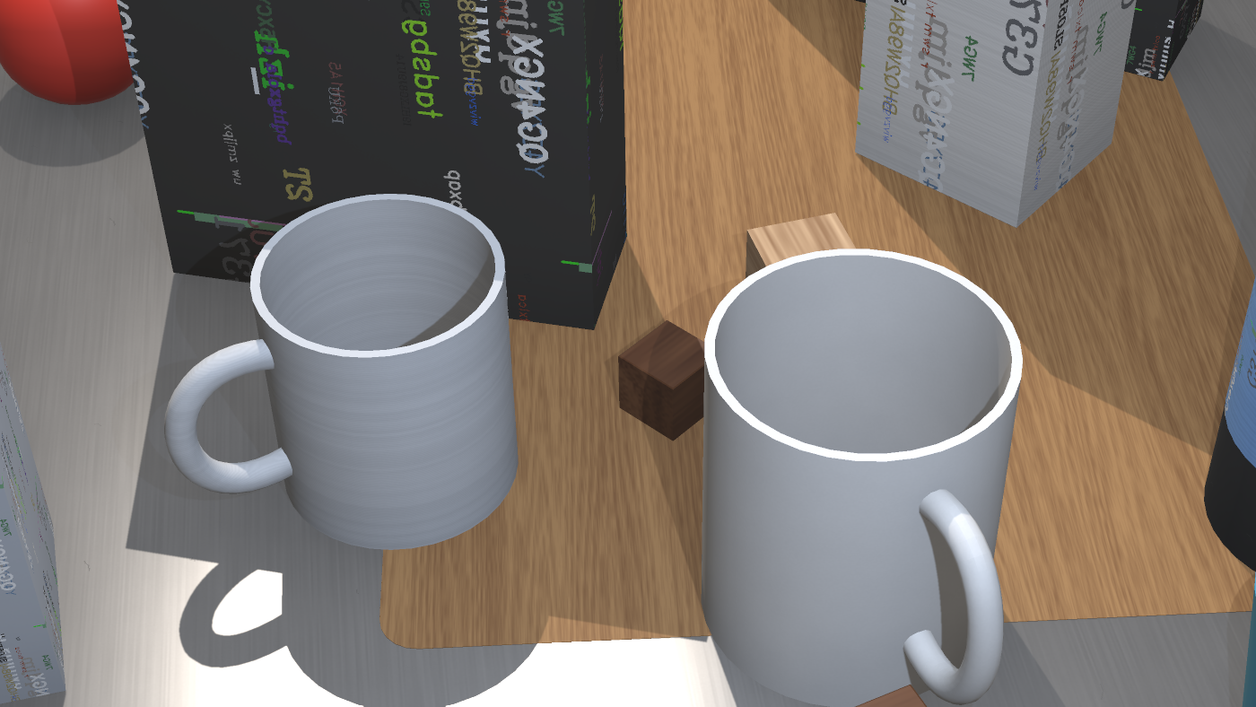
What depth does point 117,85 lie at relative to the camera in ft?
2.82

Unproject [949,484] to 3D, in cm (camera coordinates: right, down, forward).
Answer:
(8.9, 3.6, 58.2)

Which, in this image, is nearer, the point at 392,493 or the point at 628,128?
the point at 392,493

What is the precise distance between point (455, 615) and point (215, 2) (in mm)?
220

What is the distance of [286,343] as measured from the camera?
0.64 meters

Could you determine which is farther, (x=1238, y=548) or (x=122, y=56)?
(x=122, y=56)

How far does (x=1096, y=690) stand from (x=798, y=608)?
102mm

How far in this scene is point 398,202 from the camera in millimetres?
690

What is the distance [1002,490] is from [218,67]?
305mm

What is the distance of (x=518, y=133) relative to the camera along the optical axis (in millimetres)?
714

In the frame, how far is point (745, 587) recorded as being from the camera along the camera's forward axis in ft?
2.05

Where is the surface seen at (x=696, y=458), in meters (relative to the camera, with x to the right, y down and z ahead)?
(0.023, 0.036, 0.719)

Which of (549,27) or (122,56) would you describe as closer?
(549,27)

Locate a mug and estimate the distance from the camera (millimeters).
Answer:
(850,529), 586 millimeters

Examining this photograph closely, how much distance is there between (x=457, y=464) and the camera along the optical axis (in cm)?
67.4

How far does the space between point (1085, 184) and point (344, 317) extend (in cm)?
30.2

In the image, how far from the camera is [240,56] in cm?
71.9

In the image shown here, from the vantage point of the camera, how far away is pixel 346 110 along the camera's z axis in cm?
72.4
